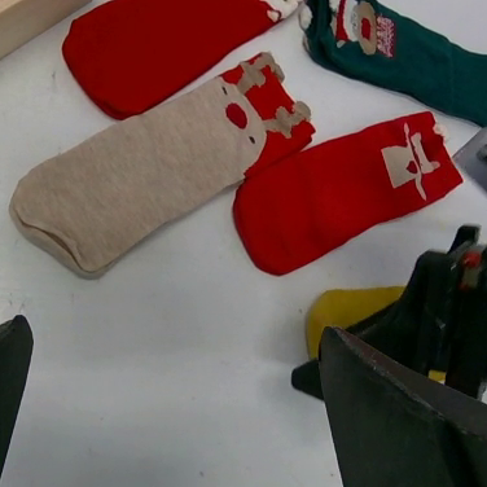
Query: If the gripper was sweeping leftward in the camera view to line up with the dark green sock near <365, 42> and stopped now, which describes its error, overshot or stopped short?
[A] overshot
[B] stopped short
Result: A
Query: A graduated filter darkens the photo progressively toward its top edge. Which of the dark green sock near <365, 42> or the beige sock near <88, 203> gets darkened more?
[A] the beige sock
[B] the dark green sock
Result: B
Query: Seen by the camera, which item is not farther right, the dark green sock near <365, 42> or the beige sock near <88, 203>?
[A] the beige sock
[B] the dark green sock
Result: A
